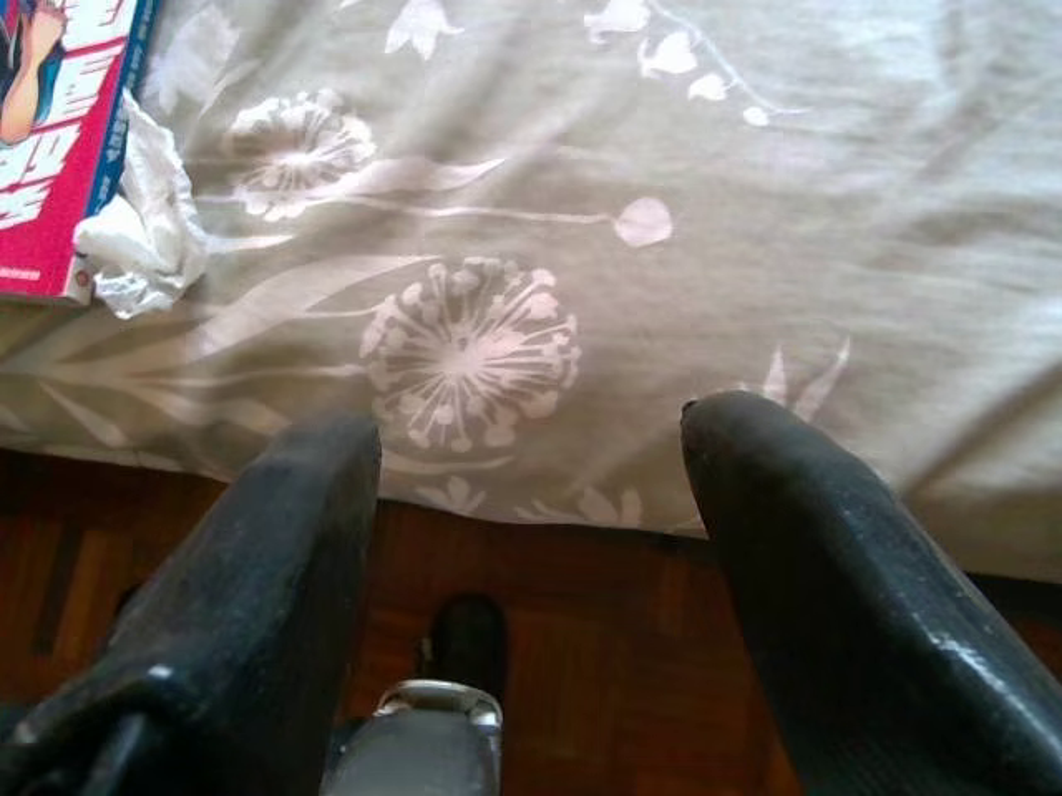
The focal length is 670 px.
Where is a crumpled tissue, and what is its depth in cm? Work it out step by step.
Location: (146, 232)
Opposite edges: (88, 217), (190, 186)
Size in the image = sqrt((190 - 88)**2 + (217 - 186)**2) = 107 px
Actual size ~ 4.1 cm
Distance from the camera = focal length * actual size / size in the image = 670 * 4.1 / 107 = 25.7 cm
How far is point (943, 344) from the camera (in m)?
0.255
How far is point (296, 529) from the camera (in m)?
0.064
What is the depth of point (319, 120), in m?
0.282
